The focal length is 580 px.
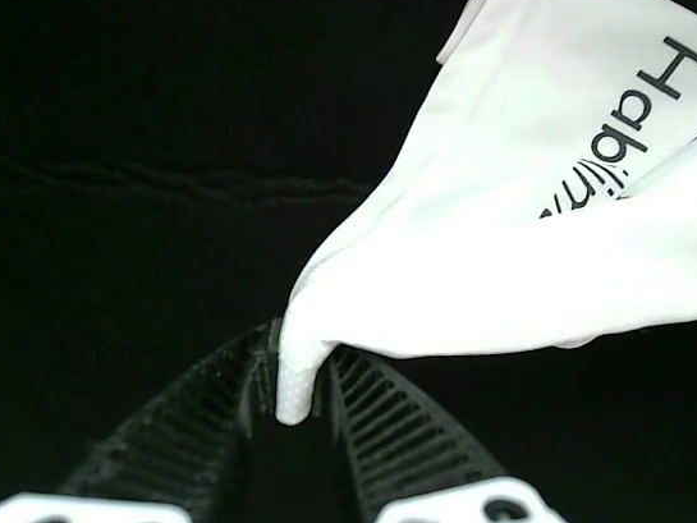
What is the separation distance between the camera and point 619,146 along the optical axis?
0.202 m

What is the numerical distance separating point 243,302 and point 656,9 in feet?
0.611

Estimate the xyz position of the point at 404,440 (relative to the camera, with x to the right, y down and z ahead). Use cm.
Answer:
(0.9, 2.9, 9.6)

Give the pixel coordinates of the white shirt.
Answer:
[562,223]

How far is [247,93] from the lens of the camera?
0.767 feet

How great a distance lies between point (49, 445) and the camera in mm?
255

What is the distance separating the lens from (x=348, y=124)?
229 millimetres

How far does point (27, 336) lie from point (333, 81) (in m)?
0.171

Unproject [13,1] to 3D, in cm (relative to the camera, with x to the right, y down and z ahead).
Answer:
(-14.4, -11.2, 24.6)

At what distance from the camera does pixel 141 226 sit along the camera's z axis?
0.800ft

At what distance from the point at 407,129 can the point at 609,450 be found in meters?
0.144

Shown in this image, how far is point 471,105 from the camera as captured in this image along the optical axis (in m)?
0.208

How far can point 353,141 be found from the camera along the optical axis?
0.752 ft

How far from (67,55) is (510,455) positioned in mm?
242

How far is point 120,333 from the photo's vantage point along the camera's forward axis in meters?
0.248
